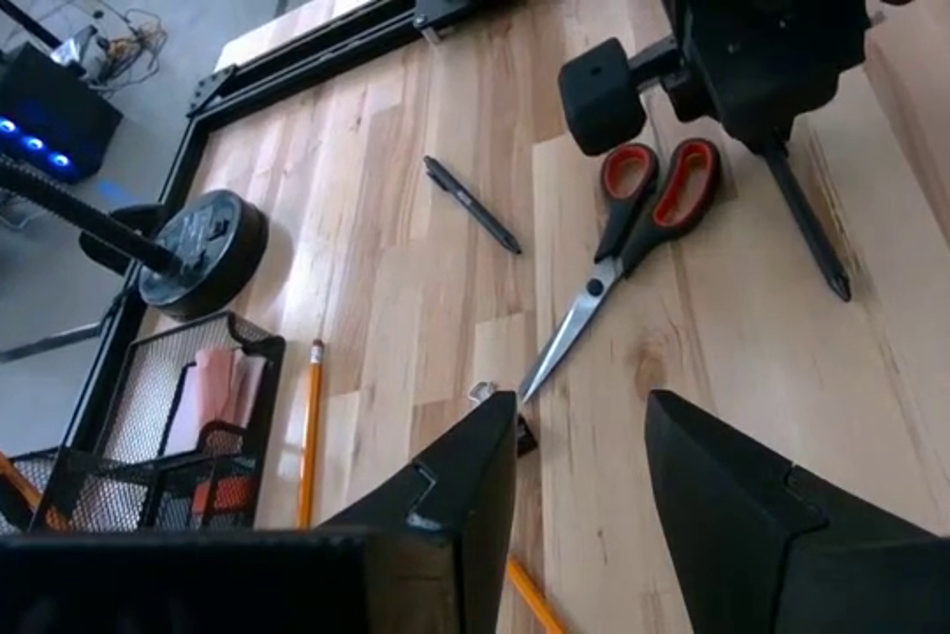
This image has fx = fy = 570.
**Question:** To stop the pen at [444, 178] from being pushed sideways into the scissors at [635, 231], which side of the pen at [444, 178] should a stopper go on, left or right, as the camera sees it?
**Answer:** right

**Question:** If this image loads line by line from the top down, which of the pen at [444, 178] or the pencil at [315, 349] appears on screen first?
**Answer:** the pen

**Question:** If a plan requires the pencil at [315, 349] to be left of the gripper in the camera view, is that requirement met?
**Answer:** yes

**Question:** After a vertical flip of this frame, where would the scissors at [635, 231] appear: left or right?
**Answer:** right

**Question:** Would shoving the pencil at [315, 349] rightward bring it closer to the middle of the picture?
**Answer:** yes

